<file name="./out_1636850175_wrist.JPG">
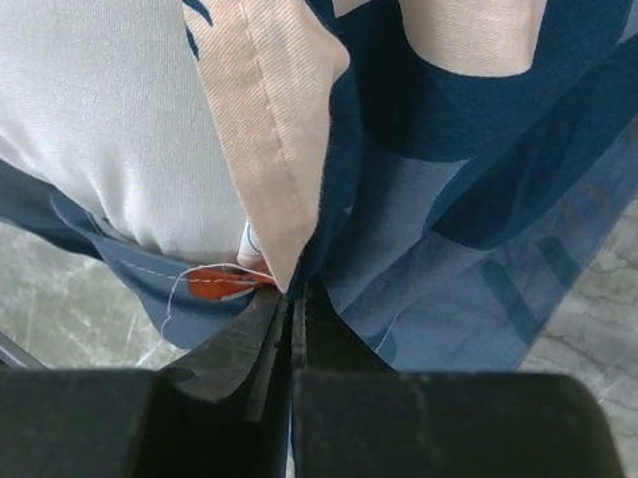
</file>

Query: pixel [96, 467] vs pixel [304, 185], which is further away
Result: Probably pixel [304, 185].
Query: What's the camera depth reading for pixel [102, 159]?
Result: It's roughly 120 millimetres from the lens.
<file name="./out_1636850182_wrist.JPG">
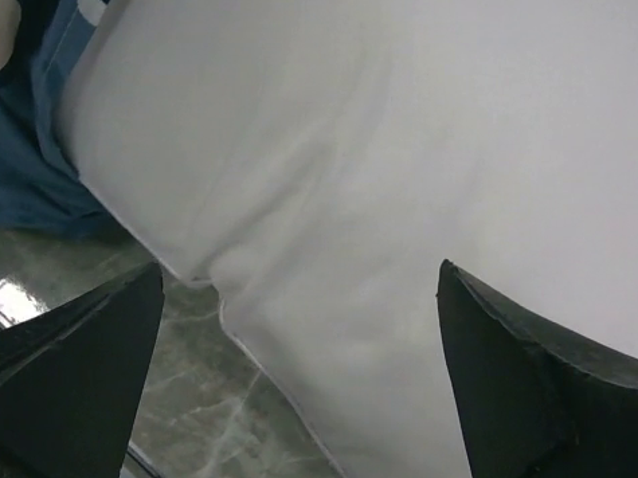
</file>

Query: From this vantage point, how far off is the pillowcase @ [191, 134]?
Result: I'd estimate 208 millimetres.
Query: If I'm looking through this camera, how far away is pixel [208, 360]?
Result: 344 millimetres.
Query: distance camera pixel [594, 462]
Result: Looks like 66 millimetres.
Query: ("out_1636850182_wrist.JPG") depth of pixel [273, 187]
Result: It's about 204 millimetres away.
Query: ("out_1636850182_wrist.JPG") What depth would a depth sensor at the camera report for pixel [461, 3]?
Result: That's 206 millimetres.
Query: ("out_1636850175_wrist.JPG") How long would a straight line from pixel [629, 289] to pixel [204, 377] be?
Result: It's about 158 millimetres.
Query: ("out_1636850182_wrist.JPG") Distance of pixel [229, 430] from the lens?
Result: Around 340 millimetres.
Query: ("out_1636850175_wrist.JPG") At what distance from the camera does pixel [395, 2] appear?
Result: Looks like 93 millimetres.
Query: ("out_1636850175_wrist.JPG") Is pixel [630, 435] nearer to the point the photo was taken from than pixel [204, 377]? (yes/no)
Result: No.
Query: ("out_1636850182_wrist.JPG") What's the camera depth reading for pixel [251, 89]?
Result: 200 millimetres.
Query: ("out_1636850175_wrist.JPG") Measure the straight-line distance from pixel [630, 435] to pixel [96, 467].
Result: 202 millimetres or so.
